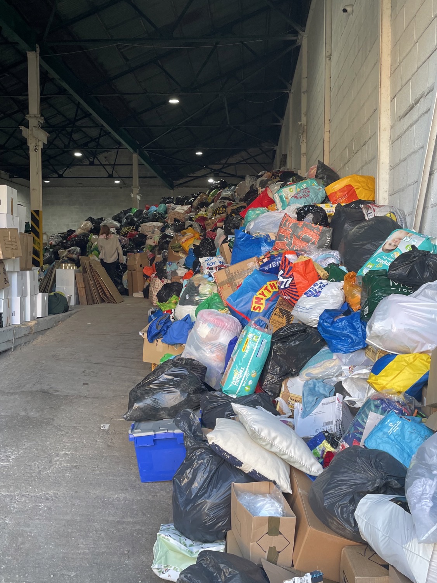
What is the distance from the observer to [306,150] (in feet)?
29.2

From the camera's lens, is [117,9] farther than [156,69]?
No

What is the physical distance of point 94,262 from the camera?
9568 millimetres

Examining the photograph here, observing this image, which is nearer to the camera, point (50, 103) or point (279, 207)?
point (279, 207)

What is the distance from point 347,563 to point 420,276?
1.47m

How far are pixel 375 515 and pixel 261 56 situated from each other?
34.4ft

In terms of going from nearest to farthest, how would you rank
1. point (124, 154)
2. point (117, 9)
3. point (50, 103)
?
1. point (117, 9)
2. point (50, 103)
3. point (124, 154)

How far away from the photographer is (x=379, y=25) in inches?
156

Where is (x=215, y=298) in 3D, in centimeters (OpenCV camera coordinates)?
(-2, 6, 436)

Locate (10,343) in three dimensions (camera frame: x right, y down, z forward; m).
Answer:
(-2.42, 0.60, 5.73)

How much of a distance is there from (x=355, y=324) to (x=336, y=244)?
4.25 feet

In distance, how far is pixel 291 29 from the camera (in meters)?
10.2

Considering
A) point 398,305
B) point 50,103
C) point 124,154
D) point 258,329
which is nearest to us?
point 398,305

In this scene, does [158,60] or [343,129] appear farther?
[158,60]

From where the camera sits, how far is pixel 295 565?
1.80 meters

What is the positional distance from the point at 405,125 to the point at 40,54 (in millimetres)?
7592

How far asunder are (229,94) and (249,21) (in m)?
2.69

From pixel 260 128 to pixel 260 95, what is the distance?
3.46 meters

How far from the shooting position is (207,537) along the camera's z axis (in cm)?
208

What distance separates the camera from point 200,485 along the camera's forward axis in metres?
2.08

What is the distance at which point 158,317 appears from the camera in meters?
4.45

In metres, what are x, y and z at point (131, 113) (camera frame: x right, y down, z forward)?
(-2.43, -4.97, 13.78)

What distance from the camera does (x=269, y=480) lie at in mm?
2041
